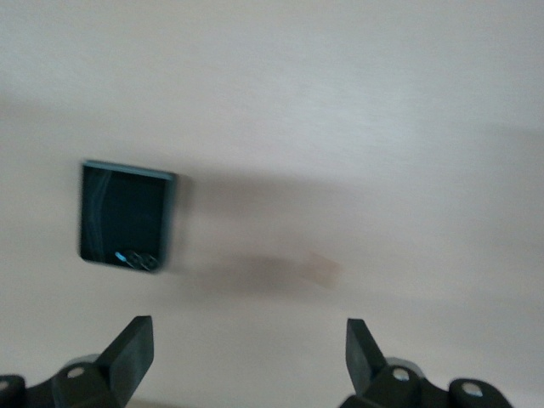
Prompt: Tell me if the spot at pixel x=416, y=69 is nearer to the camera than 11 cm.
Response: No

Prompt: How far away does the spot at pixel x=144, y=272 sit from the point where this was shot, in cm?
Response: 26.5 cm

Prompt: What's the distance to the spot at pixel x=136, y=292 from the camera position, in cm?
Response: 28.6 cm

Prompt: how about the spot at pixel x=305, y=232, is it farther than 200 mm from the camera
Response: Yes

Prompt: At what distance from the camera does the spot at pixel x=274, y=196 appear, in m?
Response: 0.266 m

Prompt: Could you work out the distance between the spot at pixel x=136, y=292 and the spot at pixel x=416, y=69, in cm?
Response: 29.2 cm

